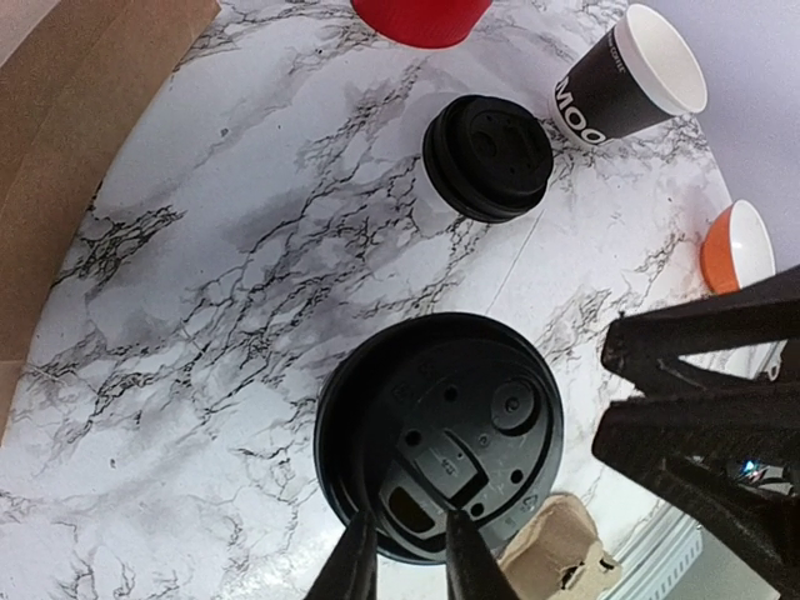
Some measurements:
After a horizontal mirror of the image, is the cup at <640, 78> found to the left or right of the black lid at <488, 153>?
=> Left.
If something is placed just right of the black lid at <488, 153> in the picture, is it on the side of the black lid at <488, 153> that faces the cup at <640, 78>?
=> Yes.
